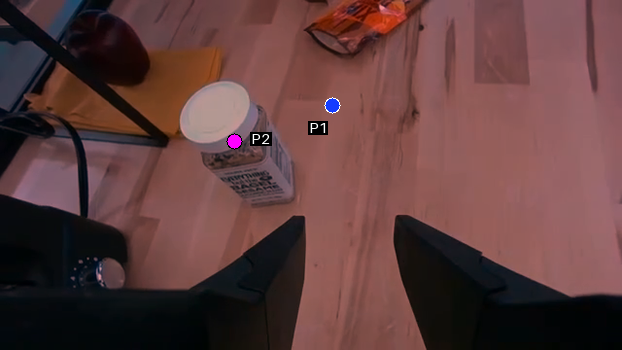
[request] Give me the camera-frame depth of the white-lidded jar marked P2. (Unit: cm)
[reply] approximately 18.3 cm
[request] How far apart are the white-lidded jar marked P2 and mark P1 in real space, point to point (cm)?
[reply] approximately 14.4 cm
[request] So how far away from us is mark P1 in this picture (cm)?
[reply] approximately 30.3 cm
